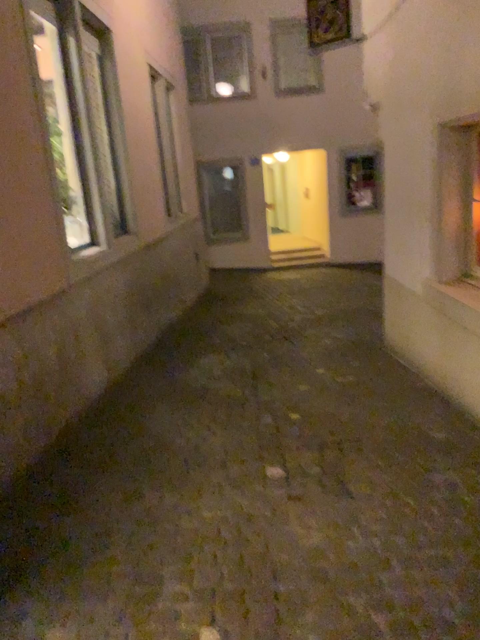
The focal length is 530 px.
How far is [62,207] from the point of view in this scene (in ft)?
13.0

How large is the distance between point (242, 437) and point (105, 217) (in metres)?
2.60

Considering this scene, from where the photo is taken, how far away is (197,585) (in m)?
1.95

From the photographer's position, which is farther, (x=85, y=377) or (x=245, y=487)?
(x=85, y=377)

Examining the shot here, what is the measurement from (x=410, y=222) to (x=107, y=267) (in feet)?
8.32

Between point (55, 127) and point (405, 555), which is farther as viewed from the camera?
point (55, 127)

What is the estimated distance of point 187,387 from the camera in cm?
453

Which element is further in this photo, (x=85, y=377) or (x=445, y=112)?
(x=85, y=377)

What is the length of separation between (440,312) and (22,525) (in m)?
2.82

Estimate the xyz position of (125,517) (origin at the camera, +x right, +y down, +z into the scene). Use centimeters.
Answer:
(-53, 95, 247)

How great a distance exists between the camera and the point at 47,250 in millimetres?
3459

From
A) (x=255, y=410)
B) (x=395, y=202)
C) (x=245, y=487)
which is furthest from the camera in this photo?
(x=395, y=202)

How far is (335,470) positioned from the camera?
2.79 metres

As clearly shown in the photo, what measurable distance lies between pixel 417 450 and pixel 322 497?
2.36 feet

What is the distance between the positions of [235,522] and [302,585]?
51 cm

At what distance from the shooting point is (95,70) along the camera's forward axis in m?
4.82

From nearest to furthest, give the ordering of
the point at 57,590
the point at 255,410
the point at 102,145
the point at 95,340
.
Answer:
the point at 57,590 < the point at 255,410 < the point at 95,340 < the point at 102,145

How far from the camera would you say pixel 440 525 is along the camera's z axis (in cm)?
219

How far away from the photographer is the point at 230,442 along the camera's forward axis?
328 cm

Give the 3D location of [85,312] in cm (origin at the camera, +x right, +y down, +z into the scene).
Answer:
(-116, 0, 401)

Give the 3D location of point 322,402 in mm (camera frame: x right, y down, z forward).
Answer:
(607, 650, 3877)

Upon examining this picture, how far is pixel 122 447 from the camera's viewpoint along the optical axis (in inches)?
129

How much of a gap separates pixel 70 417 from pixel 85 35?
3.28 meters
